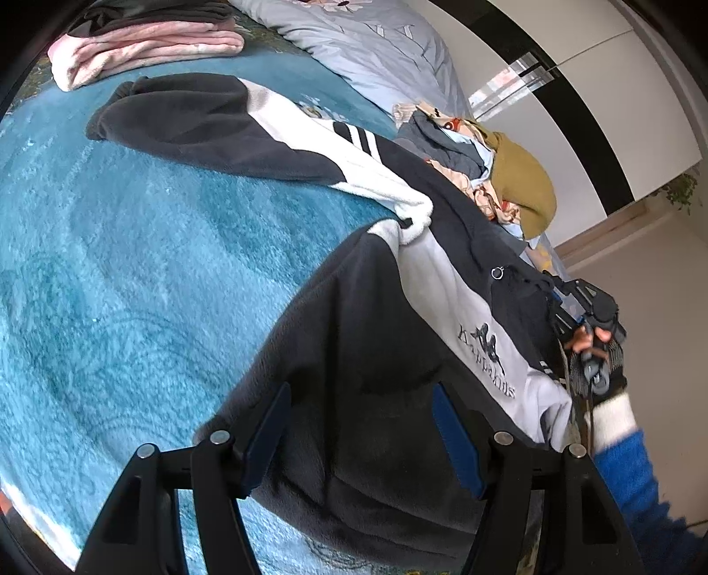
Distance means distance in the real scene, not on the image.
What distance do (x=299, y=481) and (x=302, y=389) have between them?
4.6 cm

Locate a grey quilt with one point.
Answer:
(376, 40)

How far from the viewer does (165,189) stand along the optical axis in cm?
13.8

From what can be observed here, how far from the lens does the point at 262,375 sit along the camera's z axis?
11.9cm

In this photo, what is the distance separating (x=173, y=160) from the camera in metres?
0.146

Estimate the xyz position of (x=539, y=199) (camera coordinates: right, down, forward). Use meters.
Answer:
(0.379, -0.235, 0.443)

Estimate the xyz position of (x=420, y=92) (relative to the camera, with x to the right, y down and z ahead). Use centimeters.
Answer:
(17.4, -62.0, 56.7)

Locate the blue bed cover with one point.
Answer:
(110, 265)

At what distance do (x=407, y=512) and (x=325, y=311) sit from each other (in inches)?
5.52

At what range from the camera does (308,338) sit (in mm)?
141

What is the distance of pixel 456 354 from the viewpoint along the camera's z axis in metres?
0.238

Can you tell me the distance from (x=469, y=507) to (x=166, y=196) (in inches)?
12.67

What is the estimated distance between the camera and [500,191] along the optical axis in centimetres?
44.0

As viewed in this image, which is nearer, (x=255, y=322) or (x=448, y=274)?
(x=255, y=322)

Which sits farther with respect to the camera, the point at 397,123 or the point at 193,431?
the point at 397,123

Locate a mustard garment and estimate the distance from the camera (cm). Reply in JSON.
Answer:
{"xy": [522, 186], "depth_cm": 43.1}

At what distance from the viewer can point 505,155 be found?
0.436 meters

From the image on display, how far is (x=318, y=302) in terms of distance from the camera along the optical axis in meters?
0.158

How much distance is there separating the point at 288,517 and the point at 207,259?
148mm

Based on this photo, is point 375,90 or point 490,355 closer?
point 490,355
